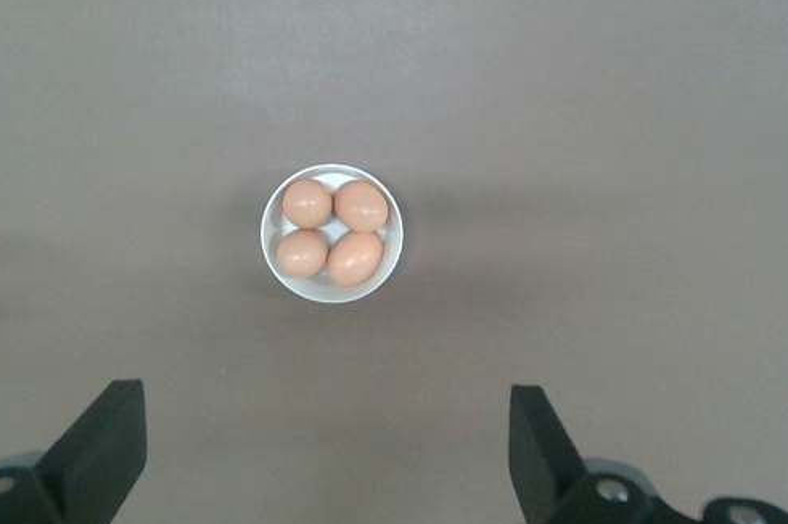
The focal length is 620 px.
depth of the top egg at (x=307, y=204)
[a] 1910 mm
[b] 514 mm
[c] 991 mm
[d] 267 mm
b

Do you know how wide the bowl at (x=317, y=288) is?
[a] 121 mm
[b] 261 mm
a

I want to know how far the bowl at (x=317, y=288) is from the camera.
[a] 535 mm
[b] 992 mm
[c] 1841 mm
a

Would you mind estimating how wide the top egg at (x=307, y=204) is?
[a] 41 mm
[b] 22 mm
a

